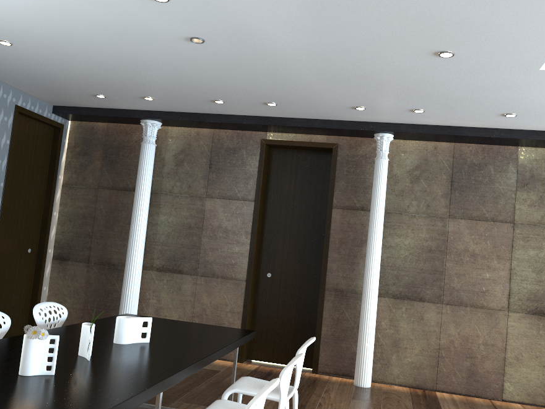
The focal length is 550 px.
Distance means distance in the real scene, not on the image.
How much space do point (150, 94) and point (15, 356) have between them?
3764 millimetres

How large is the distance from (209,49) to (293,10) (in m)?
1.11

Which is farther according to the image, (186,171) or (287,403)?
(186,171)

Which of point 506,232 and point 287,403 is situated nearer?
point 287,403

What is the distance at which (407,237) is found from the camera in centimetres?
651

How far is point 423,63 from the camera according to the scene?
169 inches

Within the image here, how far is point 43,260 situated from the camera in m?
7.22

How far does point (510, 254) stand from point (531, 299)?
0.54 meters

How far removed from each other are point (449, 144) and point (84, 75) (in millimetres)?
4169

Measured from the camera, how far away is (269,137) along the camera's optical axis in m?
6.98

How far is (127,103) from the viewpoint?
21.7 ft

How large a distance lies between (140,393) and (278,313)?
4.57 meters

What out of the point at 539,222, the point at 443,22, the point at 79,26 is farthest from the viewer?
the point at 539,222

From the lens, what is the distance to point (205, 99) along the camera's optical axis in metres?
6.07

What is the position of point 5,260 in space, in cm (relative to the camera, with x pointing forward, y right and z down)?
(665, -323, 68)

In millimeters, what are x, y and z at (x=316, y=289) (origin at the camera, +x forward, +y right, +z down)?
(6904, 557, 1063)

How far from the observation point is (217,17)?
384cm

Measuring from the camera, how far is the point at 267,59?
4.59 m

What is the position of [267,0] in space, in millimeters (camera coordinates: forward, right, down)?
(3490, -33, -1297)

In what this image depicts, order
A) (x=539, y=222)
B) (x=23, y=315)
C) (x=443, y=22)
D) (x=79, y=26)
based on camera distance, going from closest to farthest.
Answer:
1. (x=443, y=22)
2. (x=79, y=26)
3. (x=539, y=222)
4. (x=23, y=315)

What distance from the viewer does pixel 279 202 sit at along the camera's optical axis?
7.11 meters

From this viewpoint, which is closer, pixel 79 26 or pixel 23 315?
pixel 79 26

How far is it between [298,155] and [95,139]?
9.11 ft
